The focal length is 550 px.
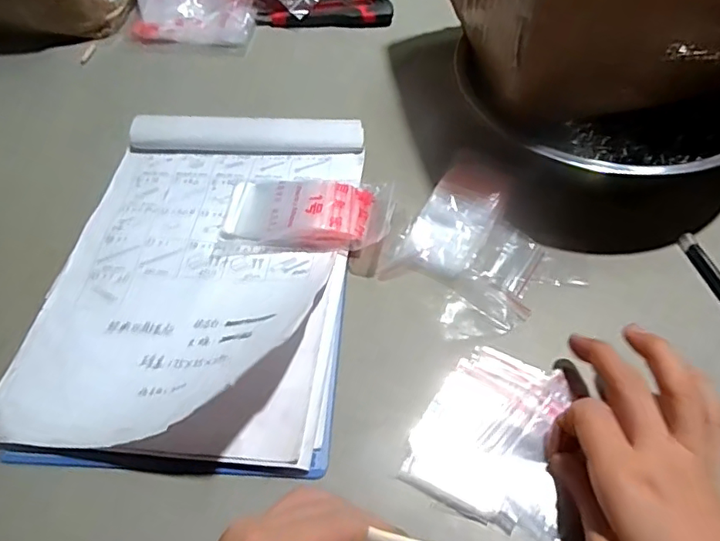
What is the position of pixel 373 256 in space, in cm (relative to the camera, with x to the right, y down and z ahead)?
(1.0, -1.1, 43.6)

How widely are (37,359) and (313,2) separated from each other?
0.465m

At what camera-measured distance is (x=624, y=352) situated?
0.326 metres

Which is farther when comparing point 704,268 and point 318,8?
point 318,8

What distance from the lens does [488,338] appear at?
0.388 m

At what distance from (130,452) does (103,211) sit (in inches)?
8.61

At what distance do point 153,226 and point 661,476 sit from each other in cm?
39.1

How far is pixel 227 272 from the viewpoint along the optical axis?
0.426 metres

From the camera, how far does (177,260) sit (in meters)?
0.433

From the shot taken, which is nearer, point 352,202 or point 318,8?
point 352,202

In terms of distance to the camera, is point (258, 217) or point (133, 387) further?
point (258, 217)

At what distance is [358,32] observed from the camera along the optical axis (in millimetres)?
613

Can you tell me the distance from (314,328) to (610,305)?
213mm

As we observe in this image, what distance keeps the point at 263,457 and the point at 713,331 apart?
316mm

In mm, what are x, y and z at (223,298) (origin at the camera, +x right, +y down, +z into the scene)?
(-101, 21, 410)

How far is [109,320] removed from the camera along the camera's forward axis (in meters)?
0.404

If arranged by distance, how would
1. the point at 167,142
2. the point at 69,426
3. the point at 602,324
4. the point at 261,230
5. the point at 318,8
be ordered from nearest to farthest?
the point at 69,426, the point at 602,324, the point at 261,230, the point at 167,142, the point at 318,8

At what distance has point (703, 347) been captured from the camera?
1.232 ft

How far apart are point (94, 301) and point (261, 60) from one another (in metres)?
0.326

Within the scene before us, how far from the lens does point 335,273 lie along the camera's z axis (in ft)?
1.364

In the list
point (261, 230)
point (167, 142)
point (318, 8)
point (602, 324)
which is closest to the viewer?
point (602, 324)

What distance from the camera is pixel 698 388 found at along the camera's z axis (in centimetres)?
29.9

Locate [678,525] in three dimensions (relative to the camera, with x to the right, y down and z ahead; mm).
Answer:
(147, 117, 252)
